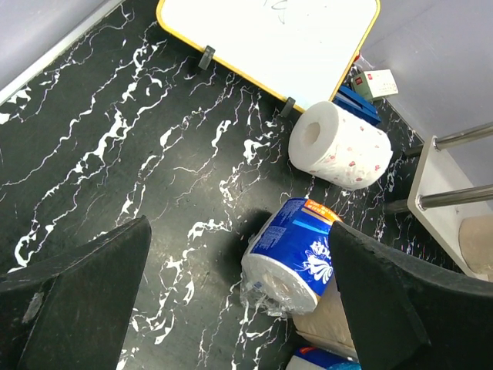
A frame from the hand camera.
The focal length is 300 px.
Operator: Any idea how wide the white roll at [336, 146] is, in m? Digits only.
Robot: 0.101
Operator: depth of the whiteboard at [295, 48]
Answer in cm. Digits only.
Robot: 45.1
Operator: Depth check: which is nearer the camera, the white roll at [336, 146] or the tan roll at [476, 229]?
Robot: white roll
